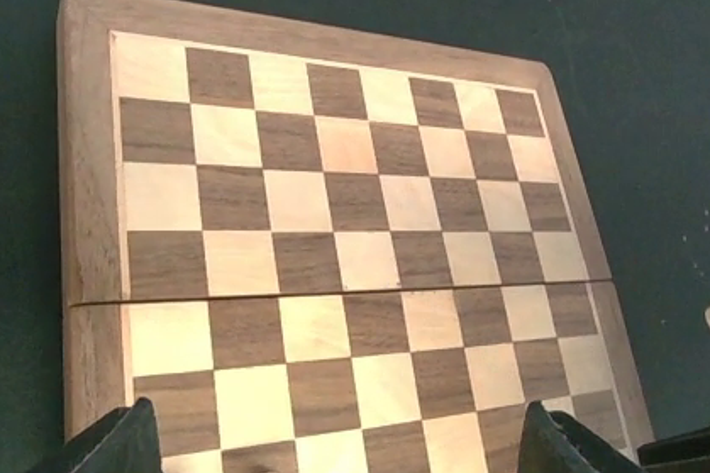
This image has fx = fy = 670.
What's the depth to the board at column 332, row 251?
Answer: 12 in
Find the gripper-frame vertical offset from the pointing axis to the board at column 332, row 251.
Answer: 3 in down
